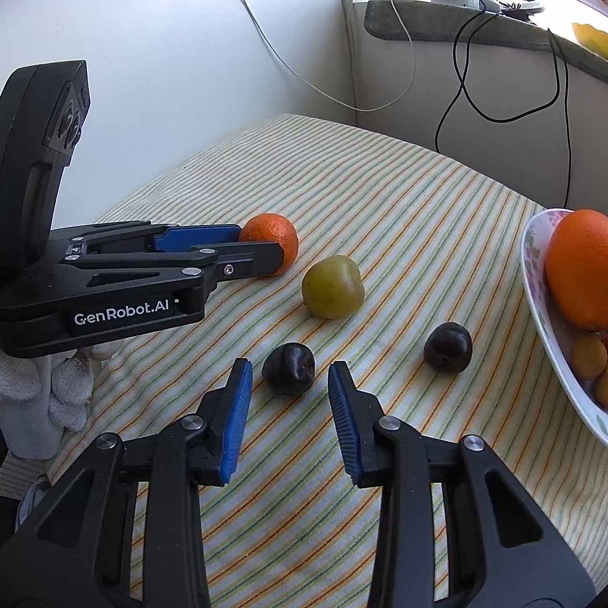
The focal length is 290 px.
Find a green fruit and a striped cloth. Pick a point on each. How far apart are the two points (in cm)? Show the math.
Green fruit: pixel (332, 290), depth ≈ 14.2 cm
Striped cloth: pixel (431, 233), depth ≈ 18.2 cm
Gap across the image ≈ 9.0 cm
Depth gap = 18.2 - 14.2 = 4.0 cm
Distance = sqrt(gap across the image^2 + depth gap^2) = sqrt(9.0^2 + 4.0^2) = 9.8 cm
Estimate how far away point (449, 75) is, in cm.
28.9
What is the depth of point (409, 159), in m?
0.244
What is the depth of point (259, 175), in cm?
26.8
